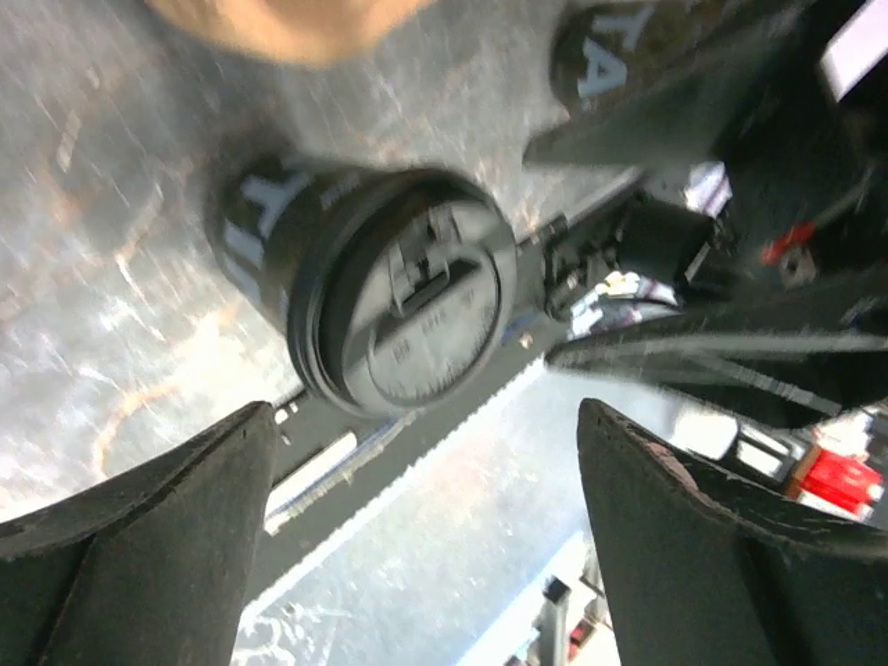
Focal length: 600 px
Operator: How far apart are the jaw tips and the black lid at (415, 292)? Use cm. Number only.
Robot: 5.1
